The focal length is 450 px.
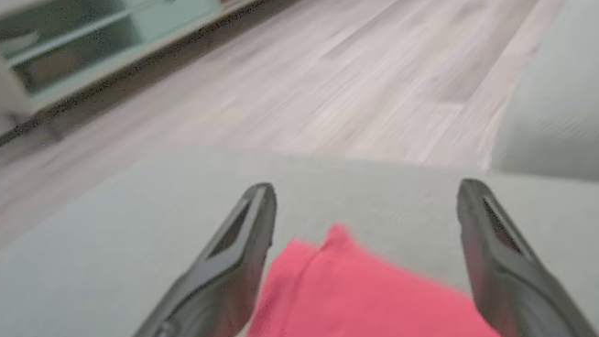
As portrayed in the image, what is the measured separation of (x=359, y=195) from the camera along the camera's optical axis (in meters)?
0.343

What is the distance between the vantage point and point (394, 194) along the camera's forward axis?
33.3 cm

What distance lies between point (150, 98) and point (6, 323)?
1759 millimetres

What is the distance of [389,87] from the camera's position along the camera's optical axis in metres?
1.362

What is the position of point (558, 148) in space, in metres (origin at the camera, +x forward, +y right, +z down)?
(0.403, 0.247, -0.019)

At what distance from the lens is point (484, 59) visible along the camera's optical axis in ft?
4.352

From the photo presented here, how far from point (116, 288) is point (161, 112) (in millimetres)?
1566

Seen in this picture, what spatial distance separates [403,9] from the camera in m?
2.009

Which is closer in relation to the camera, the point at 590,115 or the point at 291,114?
the point at 590,115

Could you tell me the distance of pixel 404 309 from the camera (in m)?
0.173

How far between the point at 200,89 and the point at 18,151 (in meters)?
0.762

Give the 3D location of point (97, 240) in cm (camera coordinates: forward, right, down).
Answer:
(41.0, -17.0, 6.1)

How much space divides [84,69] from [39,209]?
776 mm

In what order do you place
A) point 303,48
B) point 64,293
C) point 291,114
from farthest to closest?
point 303,48 > point 291,114 > point 64,293

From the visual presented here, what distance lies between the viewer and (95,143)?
1743mm

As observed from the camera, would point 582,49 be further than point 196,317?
Yes

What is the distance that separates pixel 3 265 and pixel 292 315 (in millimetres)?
363

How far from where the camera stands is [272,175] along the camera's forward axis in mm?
423

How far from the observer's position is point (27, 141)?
2021 mm

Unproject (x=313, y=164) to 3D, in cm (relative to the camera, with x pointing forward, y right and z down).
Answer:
(41.6, 1.4, -0.4)

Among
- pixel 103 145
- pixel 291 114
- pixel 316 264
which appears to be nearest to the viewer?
pixel 316 264

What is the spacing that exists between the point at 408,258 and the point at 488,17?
162.0cm

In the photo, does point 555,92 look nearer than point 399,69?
Yes
